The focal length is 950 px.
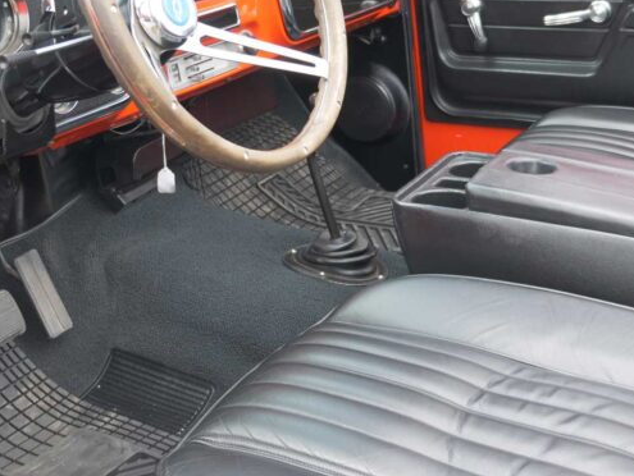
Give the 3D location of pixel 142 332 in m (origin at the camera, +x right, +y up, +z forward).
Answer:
(-0.37, -0.20, 2.05)

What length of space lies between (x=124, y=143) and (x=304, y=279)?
516 millimetres

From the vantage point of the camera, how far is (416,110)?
8.80ft

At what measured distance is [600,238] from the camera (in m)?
1.51

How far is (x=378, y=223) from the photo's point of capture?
2.47 metres

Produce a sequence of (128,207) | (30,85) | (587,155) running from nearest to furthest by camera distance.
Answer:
1. (30,85)
2. (587,155)
3. (128,207)

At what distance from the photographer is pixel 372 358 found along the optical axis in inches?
49.7

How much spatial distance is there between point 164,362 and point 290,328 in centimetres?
28

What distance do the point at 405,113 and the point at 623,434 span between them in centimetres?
167

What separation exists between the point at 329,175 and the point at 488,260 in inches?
41.0

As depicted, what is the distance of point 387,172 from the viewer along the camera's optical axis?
2.78 metres

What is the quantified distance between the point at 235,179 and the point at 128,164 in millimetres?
347

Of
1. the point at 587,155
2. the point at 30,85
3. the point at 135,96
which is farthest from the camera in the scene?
the point at 587,155

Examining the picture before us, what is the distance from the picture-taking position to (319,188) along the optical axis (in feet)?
7.47

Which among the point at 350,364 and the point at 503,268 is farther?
the point at 503,268

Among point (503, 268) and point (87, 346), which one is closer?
point (503, 268)

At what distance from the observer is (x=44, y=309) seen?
1964mm

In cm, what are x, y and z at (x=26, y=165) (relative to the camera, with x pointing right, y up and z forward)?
(-62, 16, 202)

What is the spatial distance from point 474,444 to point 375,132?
169 centimetres

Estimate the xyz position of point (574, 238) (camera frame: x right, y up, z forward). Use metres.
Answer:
(0.42, 0.00, 1.53)

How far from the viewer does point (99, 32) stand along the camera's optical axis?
108 centimetres

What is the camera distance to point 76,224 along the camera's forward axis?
214 cm

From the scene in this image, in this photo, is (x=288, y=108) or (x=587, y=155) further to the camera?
(x=288, y=108)
